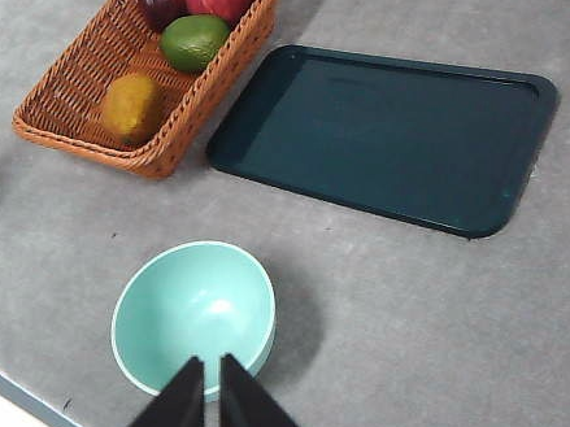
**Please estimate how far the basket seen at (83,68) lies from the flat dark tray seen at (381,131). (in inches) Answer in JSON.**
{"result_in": 12.7}

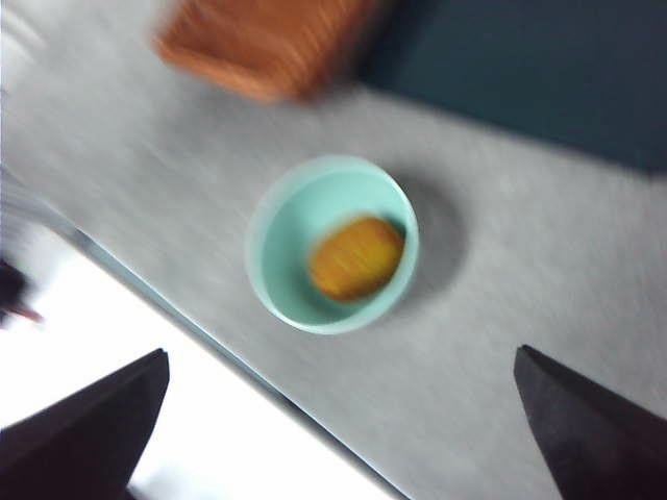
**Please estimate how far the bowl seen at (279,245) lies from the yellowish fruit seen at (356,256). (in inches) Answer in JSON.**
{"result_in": 2.6}

